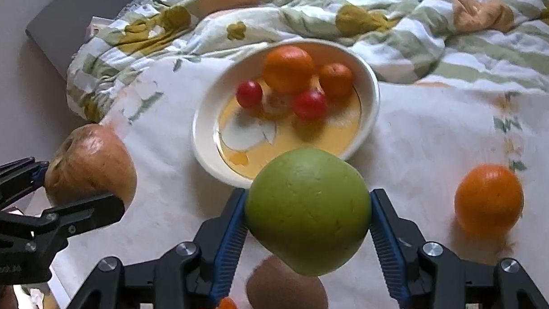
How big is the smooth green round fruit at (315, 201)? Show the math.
Actual size ≈ 4.5 cm
Opposite edges: (273, 253), (347, 163)
Size in the image = √((347 − 273)² + (253 − 163)²) = 117 px
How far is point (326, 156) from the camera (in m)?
0.108
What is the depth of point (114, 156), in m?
0.140
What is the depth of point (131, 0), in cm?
113.2
